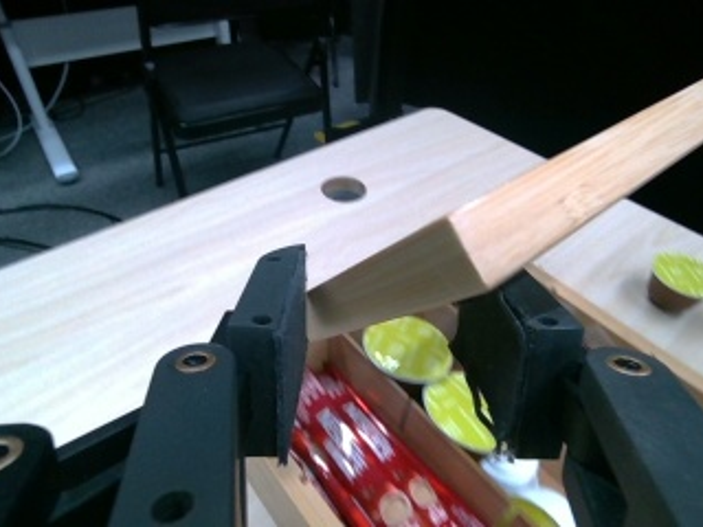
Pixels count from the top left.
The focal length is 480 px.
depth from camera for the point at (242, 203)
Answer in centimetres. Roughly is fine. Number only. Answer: 50
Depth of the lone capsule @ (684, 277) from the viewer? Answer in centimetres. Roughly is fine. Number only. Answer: 41
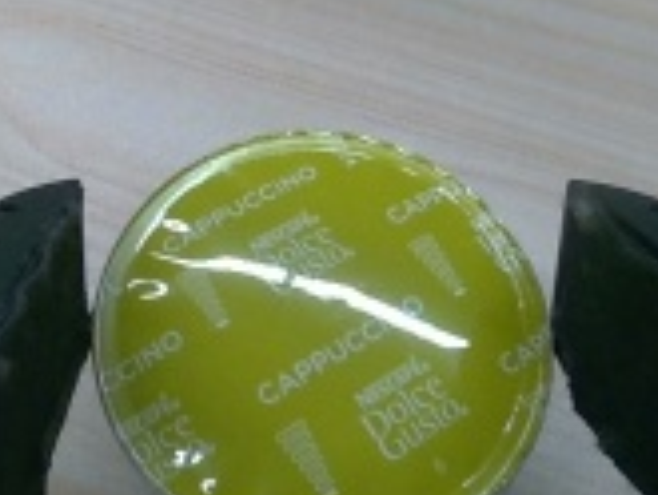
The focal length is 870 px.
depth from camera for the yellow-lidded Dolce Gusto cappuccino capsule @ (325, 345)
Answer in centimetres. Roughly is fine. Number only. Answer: 8
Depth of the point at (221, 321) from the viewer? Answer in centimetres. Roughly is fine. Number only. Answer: 9
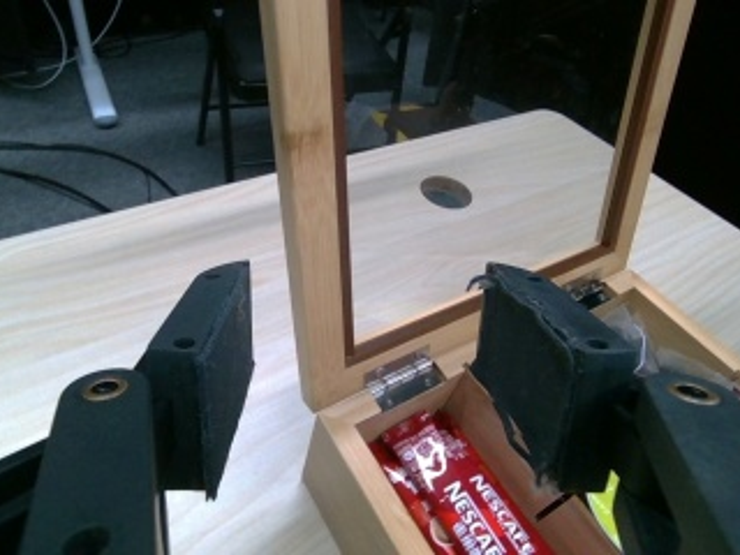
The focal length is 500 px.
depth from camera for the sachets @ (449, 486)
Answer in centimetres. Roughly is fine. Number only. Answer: 23
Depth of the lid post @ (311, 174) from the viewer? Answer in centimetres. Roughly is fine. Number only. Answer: 18
